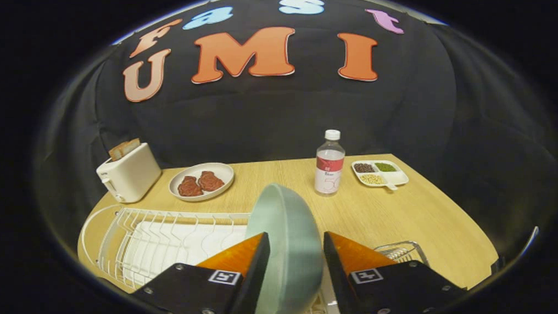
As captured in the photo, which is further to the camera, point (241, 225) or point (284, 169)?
point (284, 169)

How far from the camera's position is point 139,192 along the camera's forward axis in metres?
0.413

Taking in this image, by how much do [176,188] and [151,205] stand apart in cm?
10.2

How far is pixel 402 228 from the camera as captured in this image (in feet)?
0.894

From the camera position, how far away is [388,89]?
19.42 inches

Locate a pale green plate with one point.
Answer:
(289, 216)

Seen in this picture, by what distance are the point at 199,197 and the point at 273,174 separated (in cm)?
22.1

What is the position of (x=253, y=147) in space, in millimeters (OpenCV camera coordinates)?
(-88, -39, 618)

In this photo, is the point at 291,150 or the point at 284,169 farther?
the point at 291,150

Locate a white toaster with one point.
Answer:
[128, 172]

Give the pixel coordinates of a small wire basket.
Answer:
(401,251)

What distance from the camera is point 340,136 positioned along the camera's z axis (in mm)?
587

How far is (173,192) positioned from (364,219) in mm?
486

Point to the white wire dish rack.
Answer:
(154, 237)

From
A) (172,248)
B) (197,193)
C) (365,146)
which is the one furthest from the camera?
(365,146)

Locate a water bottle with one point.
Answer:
[329, 163]

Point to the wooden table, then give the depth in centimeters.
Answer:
(407, 216), 29.9 centimeters

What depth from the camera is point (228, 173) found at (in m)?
0.513

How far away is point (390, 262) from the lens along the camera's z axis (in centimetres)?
7.2

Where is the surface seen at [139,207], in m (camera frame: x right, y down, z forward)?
(-0.423, 0.158, 0.398)

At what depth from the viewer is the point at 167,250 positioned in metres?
0.265

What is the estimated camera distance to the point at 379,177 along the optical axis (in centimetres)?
42.9

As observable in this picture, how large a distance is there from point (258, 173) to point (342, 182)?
245 millimetres
